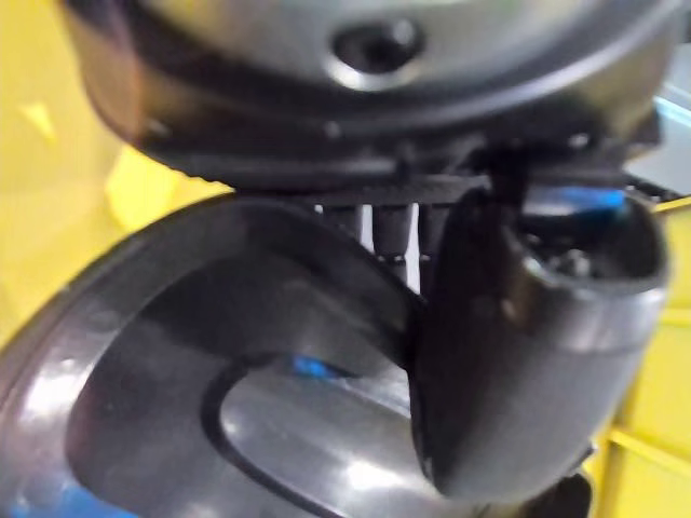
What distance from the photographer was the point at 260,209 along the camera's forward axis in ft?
0.239

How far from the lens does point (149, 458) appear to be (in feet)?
0.323

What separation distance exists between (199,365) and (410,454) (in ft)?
0.249

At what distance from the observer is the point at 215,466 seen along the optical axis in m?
0.108

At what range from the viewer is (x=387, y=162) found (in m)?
0.052

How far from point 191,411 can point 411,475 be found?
0.078 meters

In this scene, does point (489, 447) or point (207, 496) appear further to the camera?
point (207, 496)

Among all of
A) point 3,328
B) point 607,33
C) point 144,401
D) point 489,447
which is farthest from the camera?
point 3,328

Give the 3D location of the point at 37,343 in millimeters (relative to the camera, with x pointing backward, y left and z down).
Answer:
(-73, 74, 15)

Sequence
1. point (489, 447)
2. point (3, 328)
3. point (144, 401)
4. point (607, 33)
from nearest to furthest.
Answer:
1. point (607, 33)
2. point (489, 447)
3. point (144, 401)
4. point (3, 328)

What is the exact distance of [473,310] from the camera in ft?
0.178

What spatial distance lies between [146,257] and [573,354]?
0.285ft

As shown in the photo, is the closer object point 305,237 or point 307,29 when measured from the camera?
point 307,29

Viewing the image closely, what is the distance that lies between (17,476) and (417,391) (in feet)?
0.334

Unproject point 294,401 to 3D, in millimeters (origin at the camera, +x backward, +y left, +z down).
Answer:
(-104, 21, 41)

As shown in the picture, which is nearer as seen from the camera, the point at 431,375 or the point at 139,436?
the point at 431,375

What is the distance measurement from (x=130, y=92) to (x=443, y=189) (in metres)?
0.056

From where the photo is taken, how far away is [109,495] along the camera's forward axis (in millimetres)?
95

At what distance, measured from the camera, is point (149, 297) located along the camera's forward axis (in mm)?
82

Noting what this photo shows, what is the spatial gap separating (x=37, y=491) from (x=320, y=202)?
4.17 inches

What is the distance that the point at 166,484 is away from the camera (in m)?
0.102

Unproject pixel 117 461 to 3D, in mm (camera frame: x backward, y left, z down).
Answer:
(-94, 72, 54)

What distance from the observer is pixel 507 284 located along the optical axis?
47 mm
